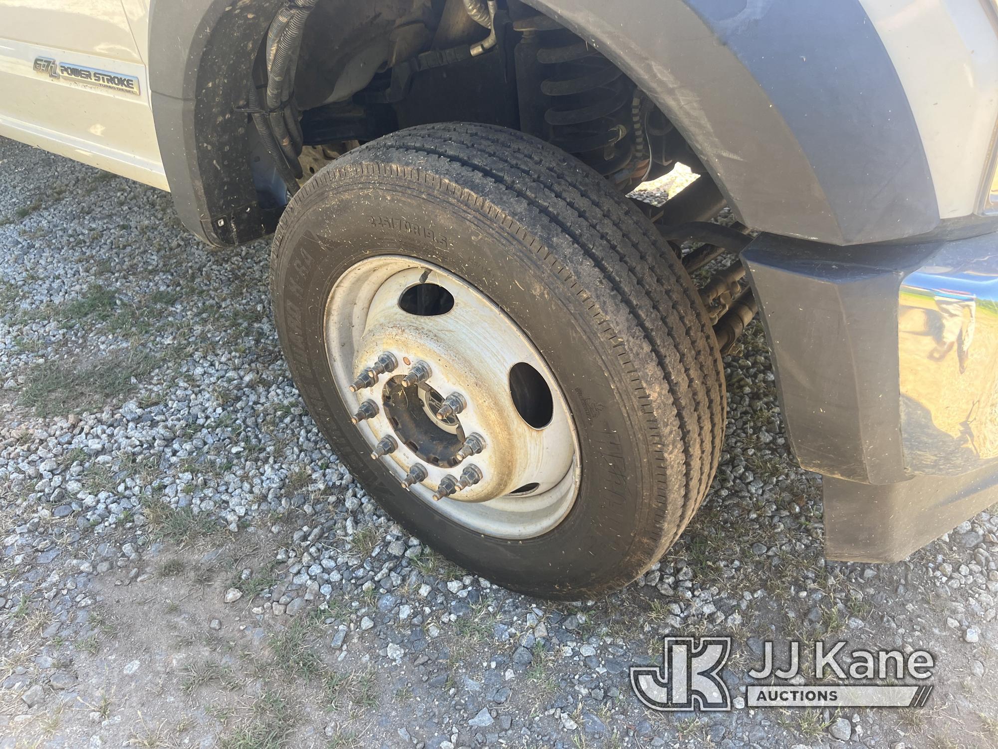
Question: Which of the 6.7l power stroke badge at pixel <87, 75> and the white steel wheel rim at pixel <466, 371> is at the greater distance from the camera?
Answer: the 6.7l power stroke badge

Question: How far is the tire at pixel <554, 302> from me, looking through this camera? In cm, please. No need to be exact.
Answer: Looks like 129 cm.

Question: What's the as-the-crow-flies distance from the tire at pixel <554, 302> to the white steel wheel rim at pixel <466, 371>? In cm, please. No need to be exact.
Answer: 26 cm or so.

